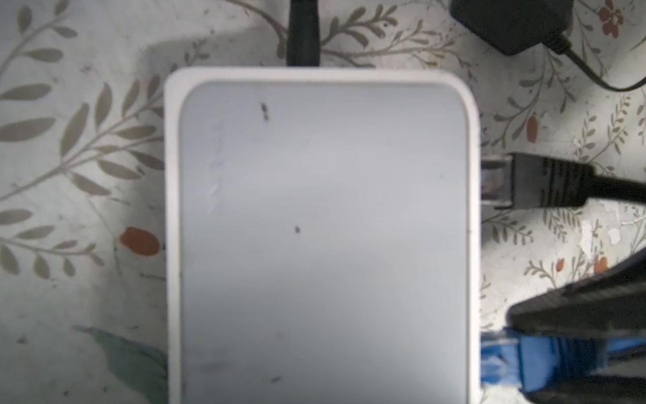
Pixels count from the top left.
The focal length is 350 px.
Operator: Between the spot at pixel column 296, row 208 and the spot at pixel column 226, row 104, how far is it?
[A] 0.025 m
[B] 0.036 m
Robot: A
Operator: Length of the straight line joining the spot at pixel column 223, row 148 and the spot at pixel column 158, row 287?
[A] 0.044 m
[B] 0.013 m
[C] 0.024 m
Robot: A
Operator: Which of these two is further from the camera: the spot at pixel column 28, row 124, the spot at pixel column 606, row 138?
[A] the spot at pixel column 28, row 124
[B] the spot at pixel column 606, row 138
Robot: B
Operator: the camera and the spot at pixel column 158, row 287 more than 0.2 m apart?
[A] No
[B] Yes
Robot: A
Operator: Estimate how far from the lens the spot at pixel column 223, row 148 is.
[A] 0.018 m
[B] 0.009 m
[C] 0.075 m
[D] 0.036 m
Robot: C
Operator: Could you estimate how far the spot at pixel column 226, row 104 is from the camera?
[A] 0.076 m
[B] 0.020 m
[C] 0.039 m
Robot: A
